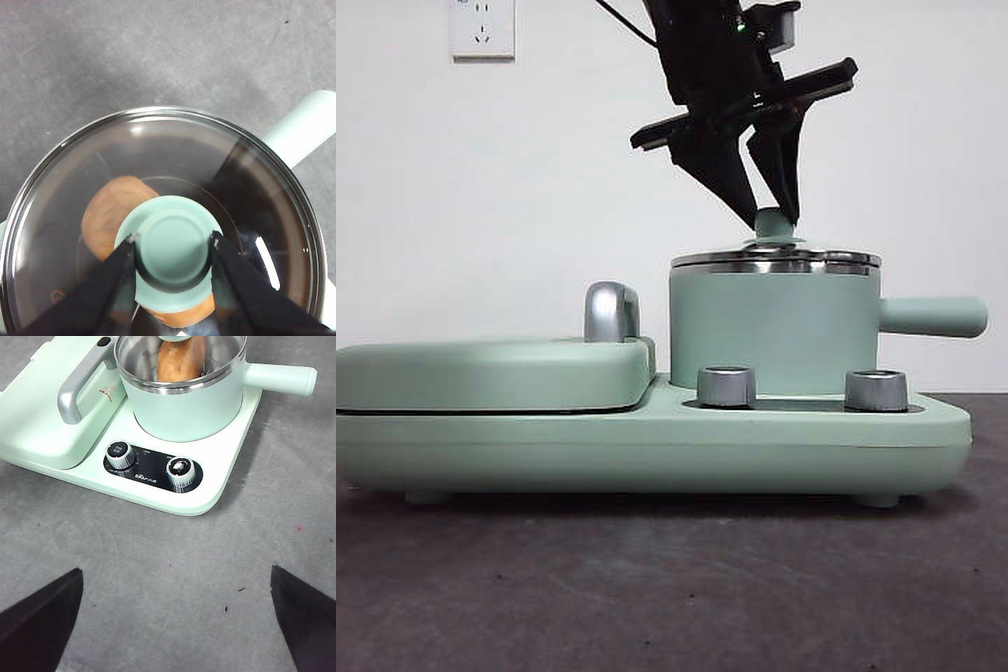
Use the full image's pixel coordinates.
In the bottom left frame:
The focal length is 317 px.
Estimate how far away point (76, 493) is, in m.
0.470
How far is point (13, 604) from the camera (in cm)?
39.6
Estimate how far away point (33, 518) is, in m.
0.457
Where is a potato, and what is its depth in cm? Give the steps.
Pixel: (174, 361)
Edge pixels: (157, 358), (204, 358)
Size in the image = 204 − 157 = 47 px
Real size ≈ 6.1 cm
Depth = focal length × real size ÷ size in the image = 317 × 6.1 ÷ 47 = 41.1 cm
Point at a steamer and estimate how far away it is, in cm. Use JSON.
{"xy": [185, 407], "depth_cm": 36.4}
